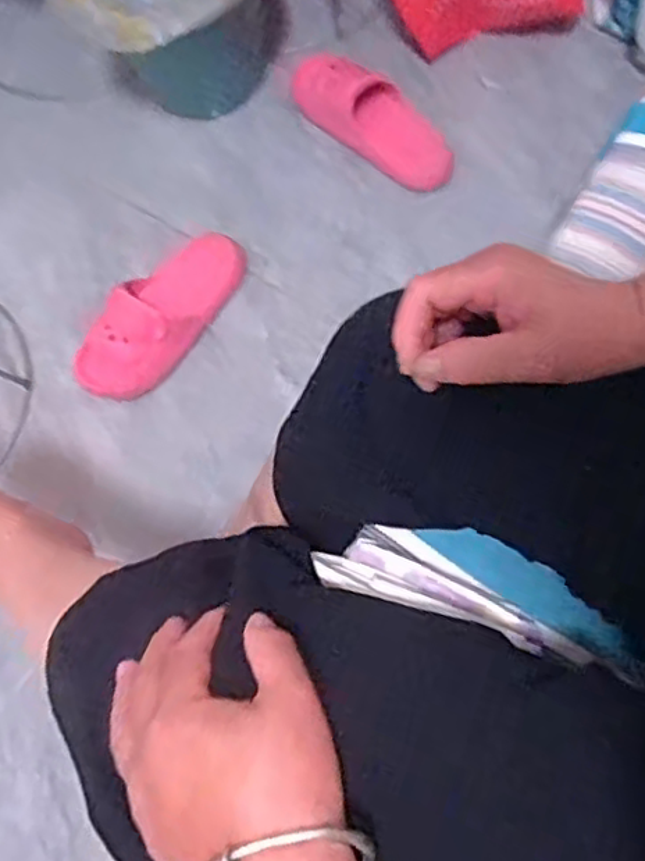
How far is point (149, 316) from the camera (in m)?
1.01
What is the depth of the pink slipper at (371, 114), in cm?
108.5
